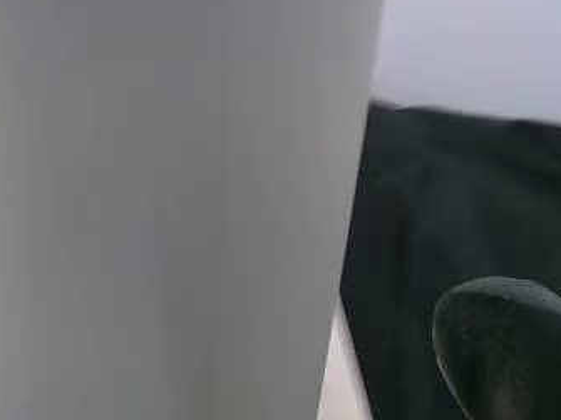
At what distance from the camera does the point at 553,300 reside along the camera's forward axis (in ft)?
0.28

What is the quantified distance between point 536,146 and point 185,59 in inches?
15.95

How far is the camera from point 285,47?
0.133 ft

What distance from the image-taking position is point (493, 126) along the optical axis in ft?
1.40

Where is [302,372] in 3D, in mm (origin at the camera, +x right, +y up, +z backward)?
(2, -14, -61)

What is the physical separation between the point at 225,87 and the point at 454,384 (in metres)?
0.07

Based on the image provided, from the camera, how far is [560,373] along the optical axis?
7.6 cm

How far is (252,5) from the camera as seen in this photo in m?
0.04

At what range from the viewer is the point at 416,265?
0.28m

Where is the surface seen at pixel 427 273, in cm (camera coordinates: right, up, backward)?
(5.8, -2.6, -27.8)

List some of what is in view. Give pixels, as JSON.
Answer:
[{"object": "leg", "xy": [146, 231]}]

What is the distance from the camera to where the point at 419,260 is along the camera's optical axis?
11.19 inches

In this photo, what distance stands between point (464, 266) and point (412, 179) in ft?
0.22

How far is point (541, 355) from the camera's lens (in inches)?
3.09
